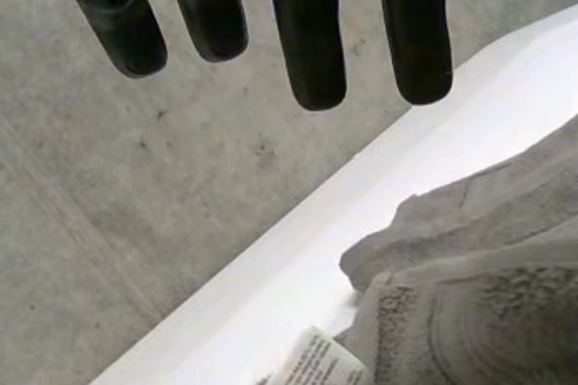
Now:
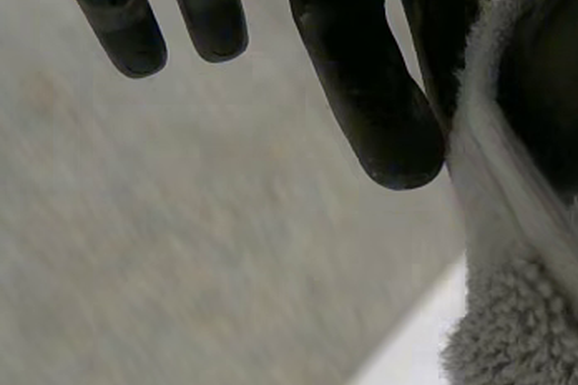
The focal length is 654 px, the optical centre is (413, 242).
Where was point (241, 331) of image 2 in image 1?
out of view
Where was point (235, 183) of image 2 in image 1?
out of view
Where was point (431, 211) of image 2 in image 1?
[71, 312]
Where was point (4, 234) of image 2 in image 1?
out of view
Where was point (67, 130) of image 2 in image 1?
out of view
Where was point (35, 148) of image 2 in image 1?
out of view
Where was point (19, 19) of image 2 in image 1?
out of view
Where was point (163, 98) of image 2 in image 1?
out of view
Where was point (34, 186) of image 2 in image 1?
out of view
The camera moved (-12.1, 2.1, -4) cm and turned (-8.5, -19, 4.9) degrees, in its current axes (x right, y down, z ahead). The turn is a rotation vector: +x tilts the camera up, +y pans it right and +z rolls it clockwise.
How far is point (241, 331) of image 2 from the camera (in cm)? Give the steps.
Match in image 1: out of view, so can't triangulate
Depth ≈ 65.0 cm
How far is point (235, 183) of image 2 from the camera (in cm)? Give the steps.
Match in image 1: out of view, so can't triangulate
Depth ≈ 64.7 cm
